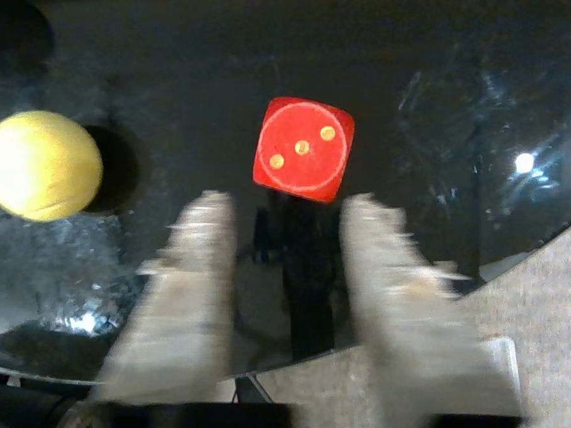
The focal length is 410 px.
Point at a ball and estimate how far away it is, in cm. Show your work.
Position in the image: (41, 165)
Opposite edges: (20, 217), (61, 115)
Apparent span = √((61 - 20)² + (217 - 115)²) = 110 px
Real span ≈ 6.6 cm
Depth = focal length × real span / apparent span = 410 × 6.6 / 110 = 24.6 cm
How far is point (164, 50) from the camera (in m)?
0.276
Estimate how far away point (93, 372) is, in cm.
29.7
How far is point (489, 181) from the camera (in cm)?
25.7
